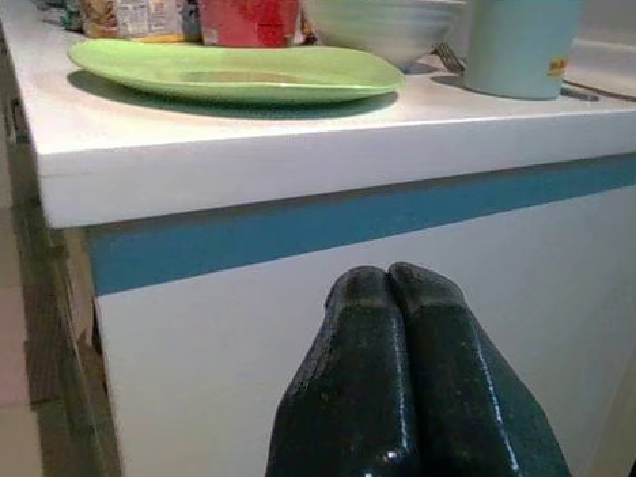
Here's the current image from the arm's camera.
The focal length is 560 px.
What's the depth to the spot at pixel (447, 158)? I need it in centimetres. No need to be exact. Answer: 34 centimetres
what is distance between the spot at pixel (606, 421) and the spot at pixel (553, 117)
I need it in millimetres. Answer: 519 millimetres
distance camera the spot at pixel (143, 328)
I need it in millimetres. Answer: 308 millimetres
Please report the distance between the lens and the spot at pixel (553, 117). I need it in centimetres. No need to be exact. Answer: 38 centimetres
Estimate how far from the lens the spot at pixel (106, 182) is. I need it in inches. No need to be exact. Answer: 10 inches
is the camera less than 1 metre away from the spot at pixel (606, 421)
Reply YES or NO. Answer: YES
